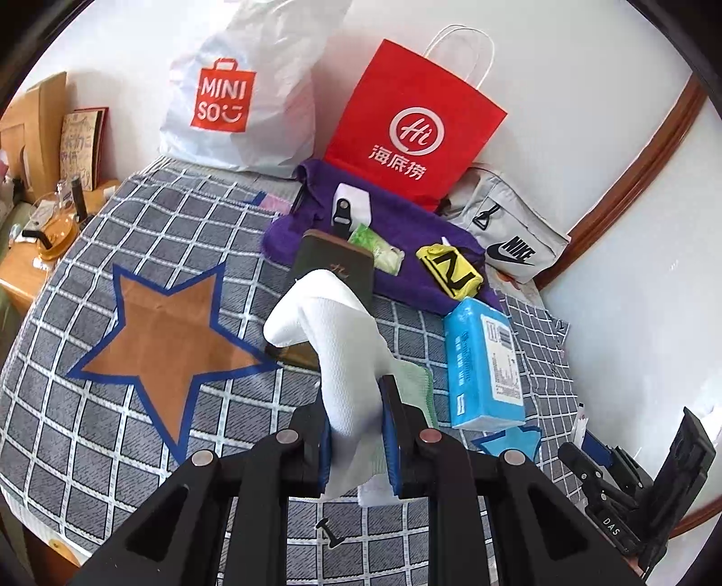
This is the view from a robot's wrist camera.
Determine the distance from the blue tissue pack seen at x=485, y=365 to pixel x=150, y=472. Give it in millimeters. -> Just about 337 mm.
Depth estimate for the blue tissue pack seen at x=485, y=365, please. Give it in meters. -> About 0.281 m.
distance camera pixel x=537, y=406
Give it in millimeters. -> 354 mm or so.
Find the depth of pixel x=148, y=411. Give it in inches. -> About 6.5 in.
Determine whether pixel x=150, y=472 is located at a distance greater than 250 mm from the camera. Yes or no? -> No
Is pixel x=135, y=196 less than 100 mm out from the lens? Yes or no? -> No
